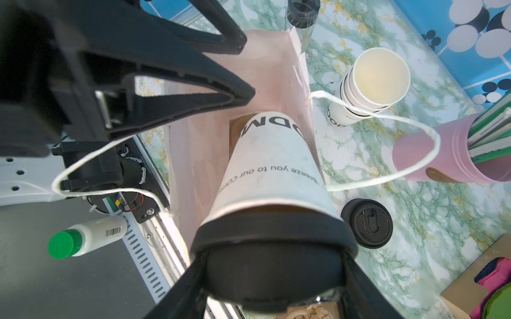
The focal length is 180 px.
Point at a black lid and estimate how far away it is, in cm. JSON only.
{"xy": [302, 21], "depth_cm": 34.3}
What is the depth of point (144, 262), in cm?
38.1
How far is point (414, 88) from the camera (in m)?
0.439
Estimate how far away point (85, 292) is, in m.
0.373
